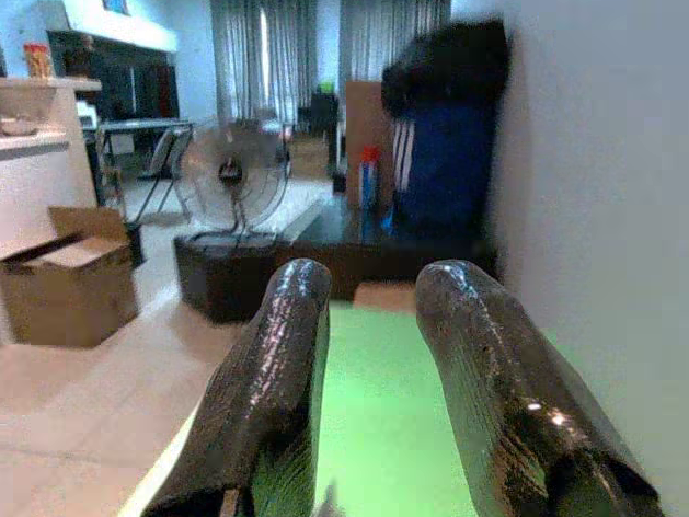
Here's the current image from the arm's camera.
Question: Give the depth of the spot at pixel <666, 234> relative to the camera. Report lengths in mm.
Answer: 397 mm.

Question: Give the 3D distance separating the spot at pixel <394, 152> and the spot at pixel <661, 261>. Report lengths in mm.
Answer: 930 mm.

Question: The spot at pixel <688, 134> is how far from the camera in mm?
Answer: 375 mm.

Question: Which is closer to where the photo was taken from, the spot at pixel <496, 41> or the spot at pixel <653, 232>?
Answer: The spot at pixel <653, 232>.

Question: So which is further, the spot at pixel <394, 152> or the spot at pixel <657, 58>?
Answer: The spot at pixel <394, 152>.

